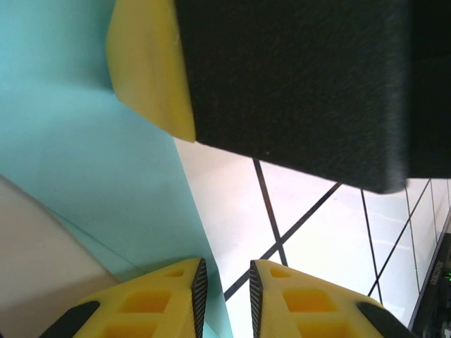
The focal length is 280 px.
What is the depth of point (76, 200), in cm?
7.4
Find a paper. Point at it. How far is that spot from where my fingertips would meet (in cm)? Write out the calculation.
Where the fingertips would meet: pixel (228, 272), depth: about 9.4 cm
Paper: pixel (89, 158), depth: about 7.7 cm
Forward = object depth - fingertip depth = 7.7 - 9.4 = -1.7 cm
Right of the fingertips: about -3.9 cm
Down from the fingertips: about -3.7 cm
Total distance = sqrt(forward^2 + right^2 + down^2) = sqrt((-1.7)^2 + (-3.9)^2 + (-3.7)^2) = 5.6 cm
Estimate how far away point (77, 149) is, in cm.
7.5
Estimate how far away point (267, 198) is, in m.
0.13
